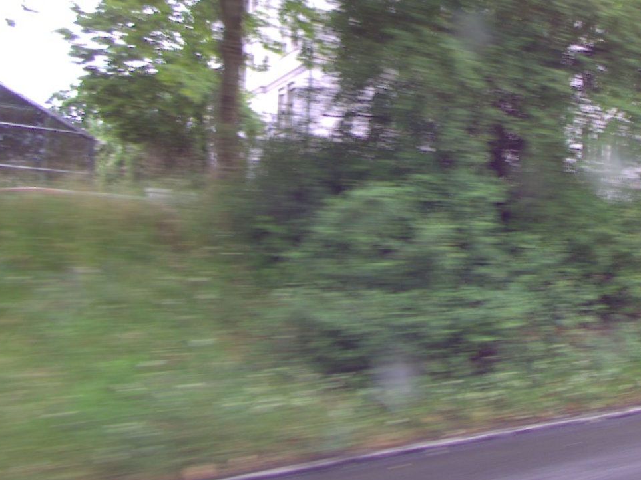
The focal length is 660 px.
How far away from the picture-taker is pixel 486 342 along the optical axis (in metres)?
6.71

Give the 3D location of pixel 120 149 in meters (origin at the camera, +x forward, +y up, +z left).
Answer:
(33.07, 4.18, 9.44)

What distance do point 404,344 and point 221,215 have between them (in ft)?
12.9

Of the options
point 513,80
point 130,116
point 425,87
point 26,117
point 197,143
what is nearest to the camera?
point 425,87

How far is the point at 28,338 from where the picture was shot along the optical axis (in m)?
6.42

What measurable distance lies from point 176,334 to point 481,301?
9.63ft

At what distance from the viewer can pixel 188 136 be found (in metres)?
23.8

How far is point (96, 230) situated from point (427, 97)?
4212mm

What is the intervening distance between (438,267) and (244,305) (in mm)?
2458

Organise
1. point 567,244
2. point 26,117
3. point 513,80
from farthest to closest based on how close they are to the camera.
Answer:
point 26,117, point 567,244, point 513,80

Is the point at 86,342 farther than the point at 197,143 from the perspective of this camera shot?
No

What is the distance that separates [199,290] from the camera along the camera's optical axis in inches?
302

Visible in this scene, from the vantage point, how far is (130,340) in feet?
19.9

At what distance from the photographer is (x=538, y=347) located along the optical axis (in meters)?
6.62

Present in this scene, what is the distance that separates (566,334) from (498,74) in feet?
9.69

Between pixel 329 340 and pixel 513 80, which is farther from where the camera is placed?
pixel 513 80

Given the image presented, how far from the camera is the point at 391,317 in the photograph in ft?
19.6

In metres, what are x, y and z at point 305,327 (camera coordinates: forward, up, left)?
(6.56, -0.83, 0.13)

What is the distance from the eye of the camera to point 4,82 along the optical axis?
83.4 feet

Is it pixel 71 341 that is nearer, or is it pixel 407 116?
pixel 71 341

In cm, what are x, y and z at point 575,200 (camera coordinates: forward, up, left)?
(689, 42, -280)

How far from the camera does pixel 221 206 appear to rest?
9041 mm

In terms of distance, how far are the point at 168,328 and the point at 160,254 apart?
173 cm
